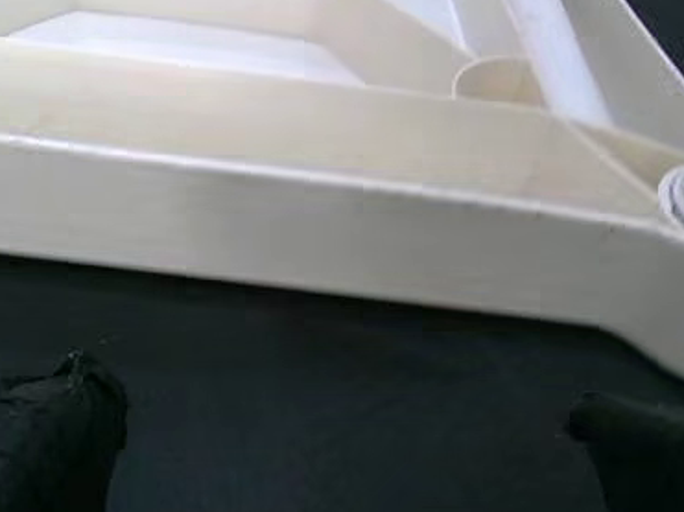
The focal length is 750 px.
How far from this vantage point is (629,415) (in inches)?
3.64

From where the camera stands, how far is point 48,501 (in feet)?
0.232

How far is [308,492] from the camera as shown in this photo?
0.135 metres

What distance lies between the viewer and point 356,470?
0.140 m

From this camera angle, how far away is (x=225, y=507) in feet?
0.414

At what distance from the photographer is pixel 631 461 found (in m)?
0.089

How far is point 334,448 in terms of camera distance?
0.143 m

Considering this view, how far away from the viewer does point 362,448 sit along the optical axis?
0.473ft

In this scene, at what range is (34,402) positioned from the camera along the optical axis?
0.279 ft
